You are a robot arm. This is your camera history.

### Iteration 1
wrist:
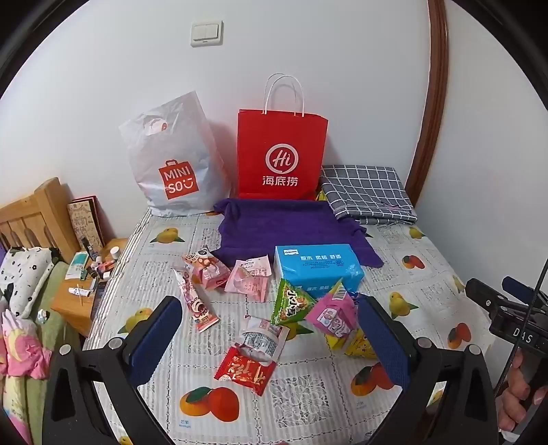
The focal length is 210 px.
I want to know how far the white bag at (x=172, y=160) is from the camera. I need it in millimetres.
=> around 443mm
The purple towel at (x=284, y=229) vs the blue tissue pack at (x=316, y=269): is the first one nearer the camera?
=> nope
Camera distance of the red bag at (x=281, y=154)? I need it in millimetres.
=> around 506mm
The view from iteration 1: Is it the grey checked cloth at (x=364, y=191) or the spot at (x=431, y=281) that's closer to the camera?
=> the spot at (x=431, y=281)
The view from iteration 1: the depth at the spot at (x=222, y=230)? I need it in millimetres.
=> around 461mm

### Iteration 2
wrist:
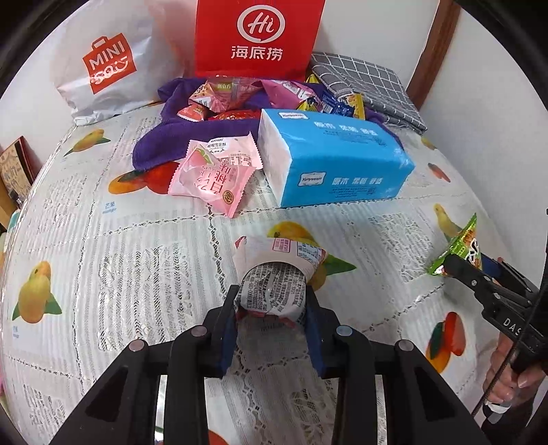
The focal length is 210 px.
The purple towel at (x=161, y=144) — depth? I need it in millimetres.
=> around 184mm

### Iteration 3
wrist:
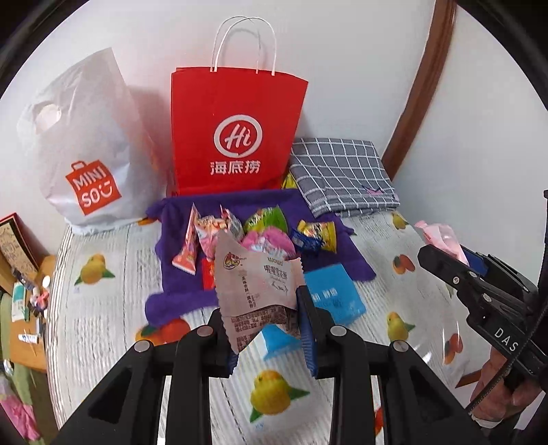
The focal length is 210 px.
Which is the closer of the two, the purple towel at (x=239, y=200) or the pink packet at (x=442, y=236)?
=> the pink packet
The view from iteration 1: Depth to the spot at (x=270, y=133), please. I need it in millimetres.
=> around 468mm
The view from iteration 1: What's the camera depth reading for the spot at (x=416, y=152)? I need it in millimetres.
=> around 645mm

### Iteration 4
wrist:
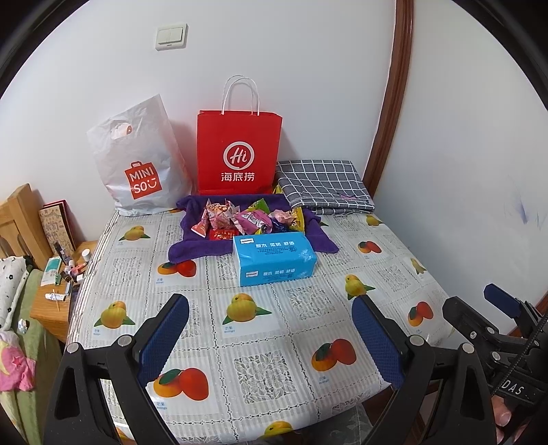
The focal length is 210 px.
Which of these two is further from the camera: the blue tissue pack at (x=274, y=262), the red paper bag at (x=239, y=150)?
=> the red paper bag
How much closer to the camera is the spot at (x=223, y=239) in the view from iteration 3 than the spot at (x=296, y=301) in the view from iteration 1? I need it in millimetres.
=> 213mm
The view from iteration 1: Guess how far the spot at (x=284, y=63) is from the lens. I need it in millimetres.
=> around 436mm
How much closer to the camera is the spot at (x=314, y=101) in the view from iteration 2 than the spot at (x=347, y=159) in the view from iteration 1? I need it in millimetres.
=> 447mm
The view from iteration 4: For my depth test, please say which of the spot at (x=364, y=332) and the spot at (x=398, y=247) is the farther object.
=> the spot at (x=398, y=247)
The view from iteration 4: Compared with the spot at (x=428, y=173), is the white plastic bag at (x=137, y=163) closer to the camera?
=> yep
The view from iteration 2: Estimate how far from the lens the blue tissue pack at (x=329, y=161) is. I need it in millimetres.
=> around 153mm
